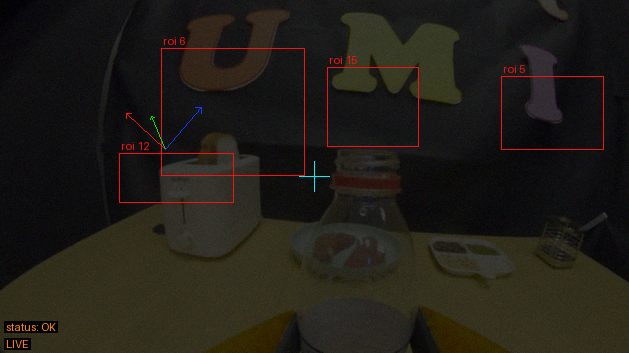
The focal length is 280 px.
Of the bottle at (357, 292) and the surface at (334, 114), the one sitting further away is the surface at (334, 114).
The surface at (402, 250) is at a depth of 10.7 cm.
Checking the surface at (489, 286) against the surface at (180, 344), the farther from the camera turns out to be the surface at (489, 286).
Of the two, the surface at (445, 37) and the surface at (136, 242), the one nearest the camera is the surface at (136, 242).
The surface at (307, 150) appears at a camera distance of 70.2 cm.
